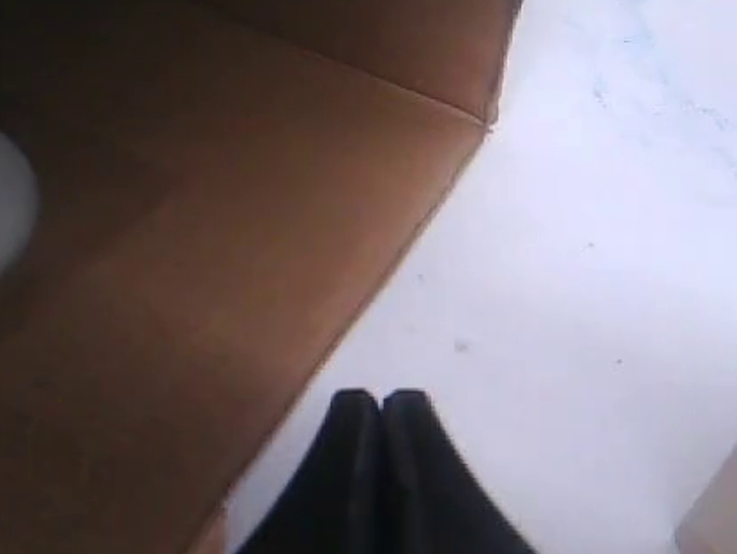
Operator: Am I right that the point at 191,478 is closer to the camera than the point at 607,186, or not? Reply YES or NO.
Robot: YES
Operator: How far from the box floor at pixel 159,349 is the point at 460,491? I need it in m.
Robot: 0.094 m
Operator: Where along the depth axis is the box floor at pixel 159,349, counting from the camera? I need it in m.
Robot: 0.170 m
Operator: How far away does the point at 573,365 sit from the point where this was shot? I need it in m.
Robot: 0.185 m
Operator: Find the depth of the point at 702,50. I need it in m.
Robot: 0.295 m
